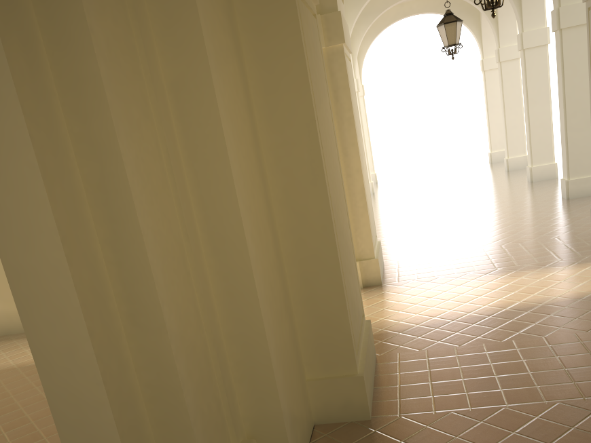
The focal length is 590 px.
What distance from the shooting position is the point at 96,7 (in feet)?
10.4

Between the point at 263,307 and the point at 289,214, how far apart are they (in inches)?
41.5

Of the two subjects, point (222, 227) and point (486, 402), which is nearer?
point (222, 227)

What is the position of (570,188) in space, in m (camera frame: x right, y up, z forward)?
(6.16, 0.71, 13.64)

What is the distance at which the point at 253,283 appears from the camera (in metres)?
3.93

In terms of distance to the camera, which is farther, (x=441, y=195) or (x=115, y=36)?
(x=441, y=195)

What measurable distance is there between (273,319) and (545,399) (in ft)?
7.95

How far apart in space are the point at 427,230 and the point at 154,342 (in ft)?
34.3

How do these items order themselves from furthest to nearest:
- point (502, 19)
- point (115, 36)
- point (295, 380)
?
point (502, 19)
point (295, 380)
point (115, 36)

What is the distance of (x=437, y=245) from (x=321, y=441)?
729cm

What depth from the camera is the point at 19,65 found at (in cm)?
285

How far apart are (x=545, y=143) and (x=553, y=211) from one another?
17.3ft

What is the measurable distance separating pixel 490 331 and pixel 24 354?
6998mm

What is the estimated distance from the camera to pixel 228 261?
12.9ft

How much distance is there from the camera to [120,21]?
135 inches

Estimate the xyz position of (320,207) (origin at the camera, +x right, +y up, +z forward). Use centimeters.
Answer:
(20, 10, 479)

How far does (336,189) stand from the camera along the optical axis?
5.41 m

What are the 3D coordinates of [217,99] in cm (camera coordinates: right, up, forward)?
(-48, 74, 380)

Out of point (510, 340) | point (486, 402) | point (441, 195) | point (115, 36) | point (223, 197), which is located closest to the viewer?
point (115, 36)

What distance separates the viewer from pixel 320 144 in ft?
15.7

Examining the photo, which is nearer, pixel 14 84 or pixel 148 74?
pixel 14 84

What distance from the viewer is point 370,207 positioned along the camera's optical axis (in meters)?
10.0

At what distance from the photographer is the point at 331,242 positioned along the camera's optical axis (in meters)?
4.82
